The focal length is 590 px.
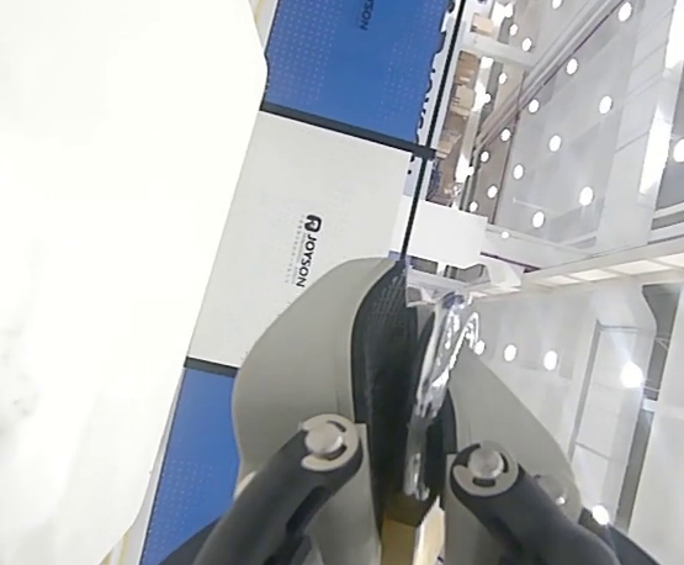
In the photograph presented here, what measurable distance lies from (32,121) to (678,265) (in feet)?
28.373

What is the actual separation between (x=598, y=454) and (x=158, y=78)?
8718mm

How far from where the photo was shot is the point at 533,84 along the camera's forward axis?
29.737ft

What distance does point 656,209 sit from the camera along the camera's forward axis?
292.48 inches

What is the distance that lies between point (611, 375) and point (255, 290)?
20.836 ft

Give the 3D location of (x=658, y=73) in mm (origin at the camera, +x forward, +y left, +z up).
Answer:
(7566, -4260, 2846)

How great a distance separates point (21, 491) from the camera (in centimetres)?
37.6

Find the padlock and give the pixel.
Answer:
(408, 549)

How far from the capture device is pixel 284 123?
136.39 inches

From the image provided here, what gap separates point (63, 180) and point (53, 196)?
0.42 inches

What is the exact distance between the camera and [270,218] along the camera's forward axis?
3476 millimetres

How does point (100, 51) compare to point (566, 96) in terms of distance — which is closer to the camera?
point (100, 51)

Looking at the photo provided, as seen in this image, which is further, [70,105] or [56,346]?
[56,346]

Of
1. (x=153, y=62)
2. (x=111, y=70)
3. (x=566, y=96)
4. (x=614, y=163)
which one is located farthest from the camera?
(x=566, y=96)

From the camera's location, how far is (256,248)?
11.423ft

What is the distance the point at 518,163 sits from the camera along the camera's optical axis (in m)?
9.161

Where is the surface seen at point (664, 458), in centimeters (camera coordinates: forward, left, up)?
(709.2, -422.0, -229.7)

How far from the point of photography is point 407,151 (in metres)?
3.423
